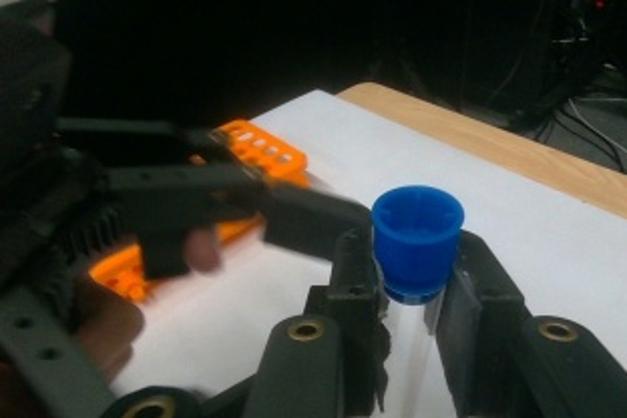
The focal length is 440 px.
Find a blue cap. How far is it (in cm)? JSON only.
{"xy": [419, 242], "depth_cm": 6.6}
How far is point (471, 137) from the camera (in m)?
0.539
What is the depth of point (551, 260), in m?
0.359
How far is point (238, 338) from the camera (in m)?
0.325
